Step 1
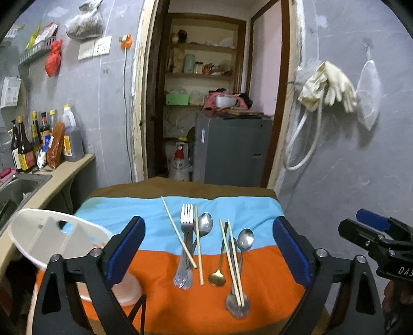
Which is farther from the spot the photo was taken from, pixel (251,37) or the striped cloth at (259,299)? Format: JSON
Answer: {"answer": "pixel (251,37)"}
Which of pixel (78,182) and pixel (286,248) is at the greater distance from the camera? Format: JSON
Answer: {"answer": "pixel (78,182)"}
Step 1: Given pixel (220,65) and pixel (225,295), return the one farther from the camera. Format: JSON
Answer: {"answer": "pixel (220,65)"}
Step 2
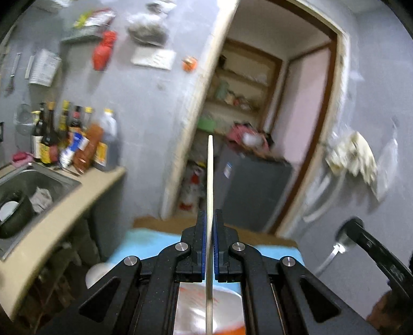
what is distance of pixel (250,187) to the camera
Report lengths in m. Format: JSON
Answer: {"answer_m": 1.164}
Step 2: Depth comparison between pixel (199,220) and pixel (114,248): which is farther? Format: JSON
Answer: {"answer": "pixel (114,248)"}
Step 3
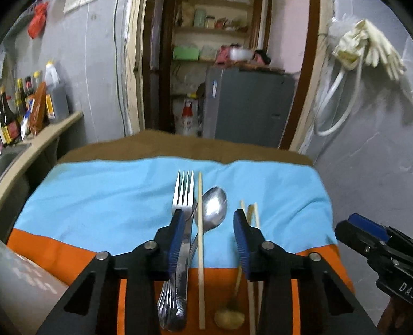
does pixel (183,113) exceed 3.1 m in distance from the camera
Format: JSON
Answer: {"answer": false}
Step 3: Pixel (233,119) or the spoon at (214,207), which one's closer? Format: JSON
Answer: {"answer": "spoon at (214,207)"}
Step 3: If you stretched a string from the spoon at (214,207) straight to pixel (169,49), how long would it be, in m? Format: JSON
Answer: {"answer_m": 1.687}
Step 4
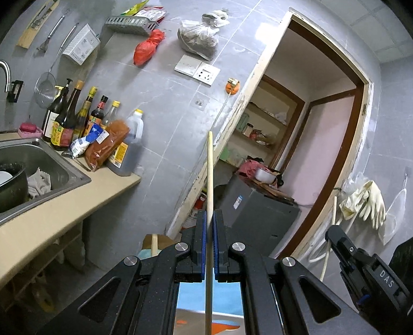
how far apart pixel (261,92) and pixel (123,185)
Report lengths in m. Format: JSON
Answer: {"answer_m": 1.995}
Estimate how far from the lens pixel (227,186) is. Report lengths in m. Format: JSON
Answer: {"answer_m": 1.483}
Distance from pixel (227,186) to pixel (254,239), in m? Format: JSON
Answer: {"answer_m": 0.548}
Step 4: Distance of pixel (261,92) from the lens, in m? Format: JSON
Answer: {"answer_m": 1.890}
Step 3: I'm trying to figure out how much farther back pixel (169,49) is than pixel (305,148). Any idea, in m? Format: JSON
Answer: {"answer_m": 0.626}
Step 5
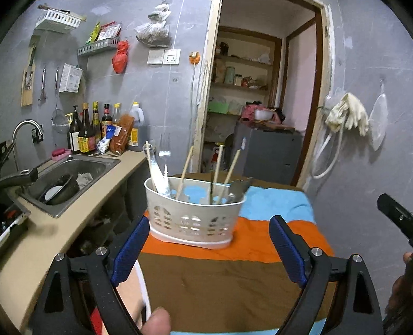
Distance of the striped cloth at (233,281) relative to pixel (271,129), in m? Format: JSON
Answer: {"answer_m": 1.230}
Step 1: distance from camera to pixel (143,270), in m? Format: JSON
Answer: {"answer_m": 0.216}
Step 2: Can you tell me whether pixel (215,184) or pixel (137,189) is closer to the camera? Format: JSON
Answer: {"answer": "pixel (137,189)"}
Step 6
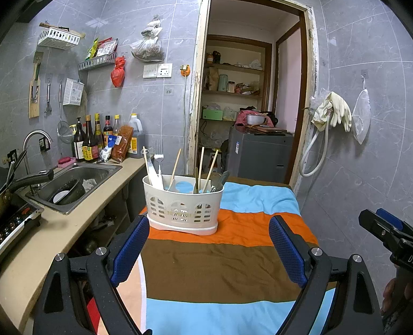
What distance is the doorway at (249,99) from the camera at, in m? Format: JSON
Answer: {"answer_m": 2.071}
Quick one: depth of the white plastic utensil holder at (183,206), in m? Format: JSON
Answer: {"answer_m": 0.350}
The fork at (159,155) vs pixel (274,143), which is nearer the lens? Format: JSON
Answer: {"answer": "fork at (159,155)"}
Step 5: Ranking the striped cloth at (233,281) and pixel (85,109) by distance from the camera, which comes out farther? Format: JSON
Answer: {"answer": "pixel (85,109)"}
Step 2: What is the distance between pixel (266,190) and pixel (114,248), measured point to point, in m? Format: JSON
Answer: {"answer_m": 1.165}
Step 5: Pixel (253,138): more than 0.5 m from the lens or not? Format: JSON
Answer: {"answer": true}
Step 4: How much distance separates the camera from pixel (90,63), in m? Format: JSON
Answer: {"answer_m": 0.510}
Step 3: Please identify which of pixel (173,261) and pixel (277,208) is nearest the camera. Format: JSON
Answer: {"answer": "pixel (173,261)"}
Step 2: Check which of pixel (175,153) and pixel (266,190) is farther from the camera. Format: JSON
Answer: {"answer": "pixel (266,190)"}
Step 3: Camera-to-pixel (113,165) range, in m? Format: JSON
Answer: {"answer_m": 0.221}
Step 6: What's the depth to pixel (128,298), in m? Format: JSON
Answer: {"answer_m": 0.192}
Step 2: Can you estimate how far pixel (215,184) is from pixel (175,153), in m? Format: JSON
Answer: {"answer_m": 0.793}
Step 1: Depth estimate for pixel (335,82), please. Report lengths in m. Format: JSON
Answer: {"answer_m": 0.415}
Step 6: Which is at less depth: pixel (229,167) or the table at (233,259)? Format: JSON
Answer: {"answer": "table at (233,259)"}
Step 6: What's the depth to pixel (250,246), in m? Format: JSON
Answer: {"answer_m": 0.356}
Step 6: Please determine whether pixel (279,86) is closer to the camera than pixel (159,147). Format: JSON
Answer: {"answer": false}
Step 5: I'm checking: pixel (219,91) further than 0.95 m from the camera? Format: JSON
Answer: {"answer": true}
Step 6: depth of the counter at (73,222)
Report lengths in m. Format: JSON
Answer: {"answer_m": 0.338}
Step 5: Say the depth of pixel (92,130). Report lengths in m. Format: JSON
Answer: {"answer_m": 0.680}
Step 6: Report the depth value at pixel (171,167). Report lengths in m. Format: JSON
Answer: {"answer_m": 0.991}
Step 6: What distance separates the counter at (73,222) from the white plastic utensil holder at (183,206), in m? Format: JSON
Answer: {"answer_m": 0.342}
